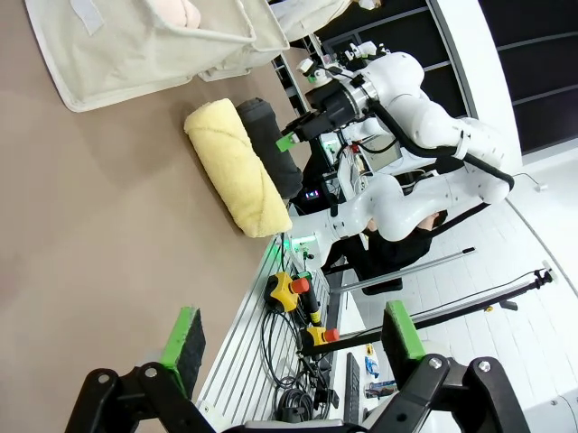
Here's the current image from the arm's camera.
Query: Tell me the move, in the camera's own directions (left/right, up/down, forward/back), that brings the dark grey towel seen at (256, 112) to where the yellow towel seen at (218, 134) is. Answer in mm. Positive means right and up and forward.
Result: (-37, -82, -147)
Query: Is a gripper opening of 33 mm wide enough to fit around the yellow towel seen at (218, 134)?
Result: no
